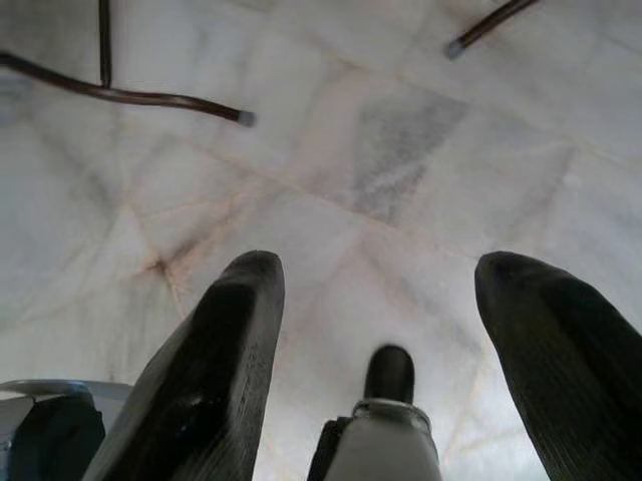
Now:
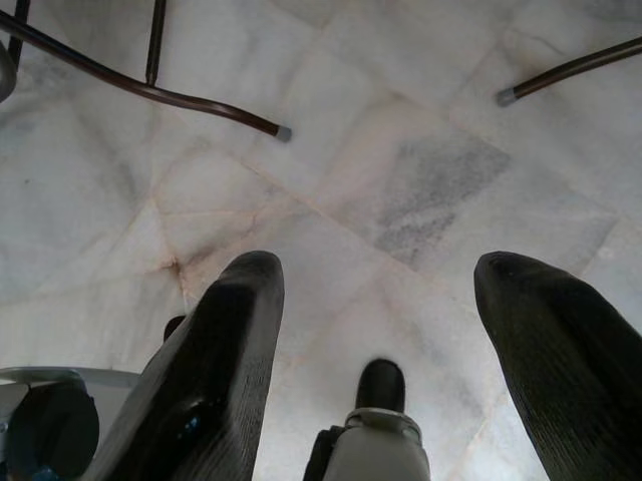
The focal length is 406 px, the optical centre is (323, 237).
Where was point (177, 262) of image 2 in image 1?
[160, 260]
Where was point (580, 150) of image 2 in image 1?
[530, 88]
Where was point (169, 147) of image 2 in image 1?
[135, 151]
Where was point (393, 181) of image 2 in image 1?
[360, 146]
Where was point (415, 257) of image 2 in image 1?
[393, 213]
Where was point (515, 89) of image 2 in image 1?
[460, 40]
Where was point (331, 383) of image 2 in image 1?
[332, 349]
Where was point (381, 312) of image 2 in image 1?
[369, 272]
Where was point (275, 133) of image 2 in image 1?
[238, 119]
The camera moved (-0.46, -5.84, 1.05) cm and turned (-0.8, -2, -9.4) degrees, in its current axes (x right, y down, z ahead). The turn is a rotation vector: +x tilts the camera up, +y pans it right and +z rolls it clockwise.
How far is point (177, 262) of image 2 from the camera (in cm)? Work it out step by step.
In image 1: (160, 260)
Lens distortion: small
Without the rotation = (160, 260) rotated by (0.8, 2, 9.4) degrees = (175, 229)
Shift in y = 229 - 262 = -33 px
Pixels from centre = 229 - 237 = -8 px
Depth = (focal length * move down - pixels from centre * move ahead) / shift = (406 * (-5.84) - (-8) * 1.05) / (-33) = (-2371.04 - (-8.4)) / (-33) = -2362.64 / (-33) = 71.6 cm
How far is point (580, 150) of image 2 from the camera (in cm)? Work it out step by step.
In image 1: (530, 88)
Lens distortion: small
Without the rotation = (530, 88) rotated by (0.8, 2, 9.4) degrees = (572, 116)
Shift in y = 116 - 150 = -34 px
Pixels from centre = 116 - 237 = -121 px
Depth = (focal length * move down - pixels from centre * move ahead) / shift = (406 * (-5.84) - (-121) * 1.05) / (-34) = (-2371.04 - (-127.05)) / (-34) = -2243.99 / (-34) = 66.0 cm
